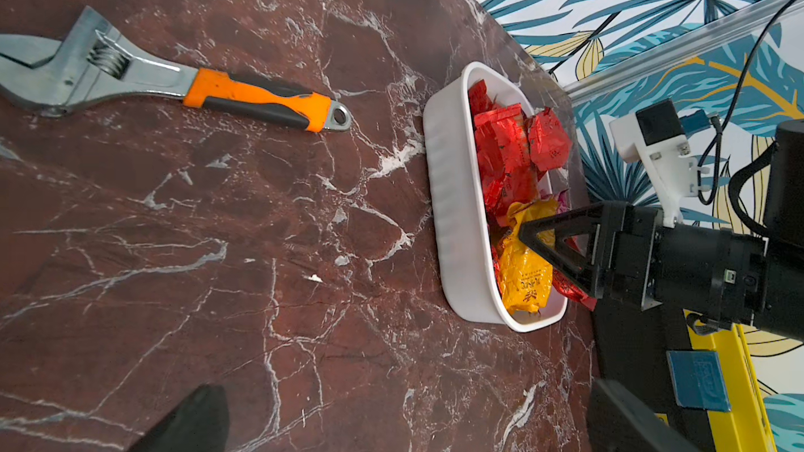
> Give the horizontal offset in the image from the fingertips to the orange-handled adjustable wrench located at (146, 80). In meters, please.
For the orange-handled adjustable wrench located at (146, 80): 0.141 meters to the left.
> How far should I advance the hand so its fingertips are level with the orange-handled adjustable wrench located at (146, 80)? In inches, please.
5.7 inches forward.
